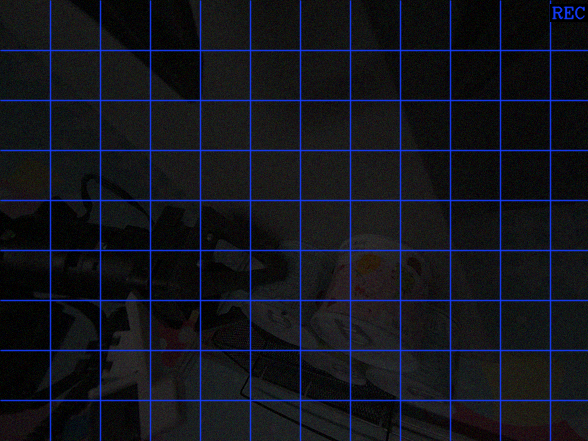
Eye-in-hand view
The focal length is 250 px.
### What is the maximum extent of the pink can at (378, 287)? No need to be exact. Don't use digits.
Nine centimetres

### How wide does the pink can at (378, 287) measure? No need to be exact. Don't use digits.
Six centimetres

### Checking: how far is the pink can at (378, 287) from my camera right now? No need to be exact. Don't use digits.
Fifteen centimetres

